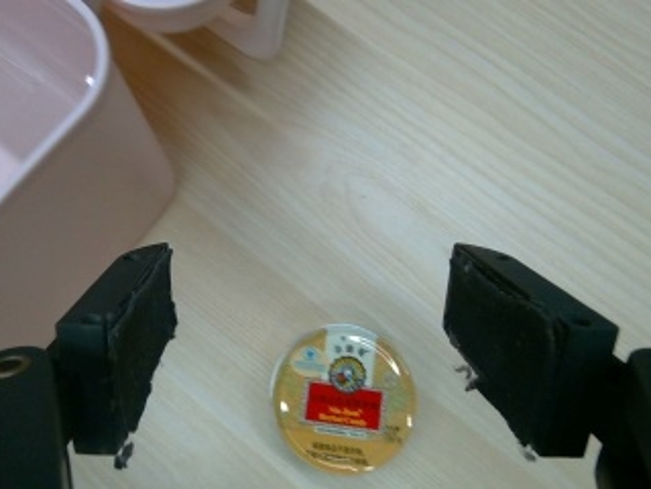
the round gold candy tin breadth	6.6 centimetres
